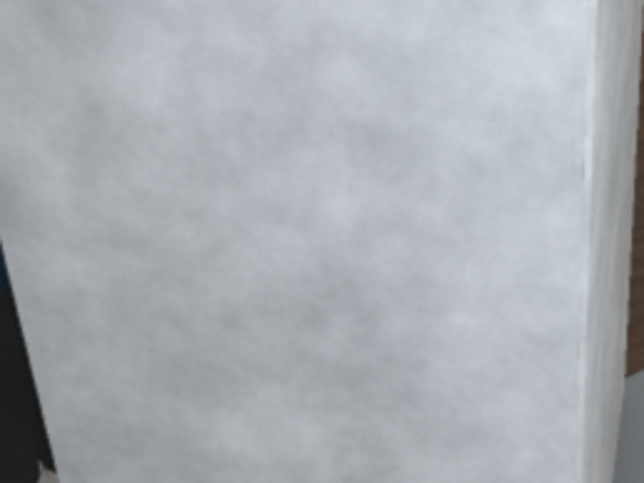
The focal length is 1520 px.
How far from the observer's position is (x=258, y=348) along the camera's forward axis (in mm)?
831

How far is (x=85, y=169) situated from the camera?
0.794m

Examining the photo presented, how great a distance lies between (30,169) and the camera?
2.633ft

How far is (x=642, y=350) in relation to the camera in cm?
289.1

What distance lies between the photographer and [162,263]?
0.816 m

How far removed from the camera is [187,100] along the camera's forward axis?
758 millimetres

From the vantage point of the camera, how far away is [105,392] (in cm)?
87.5

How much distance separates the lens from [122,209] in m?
0.802
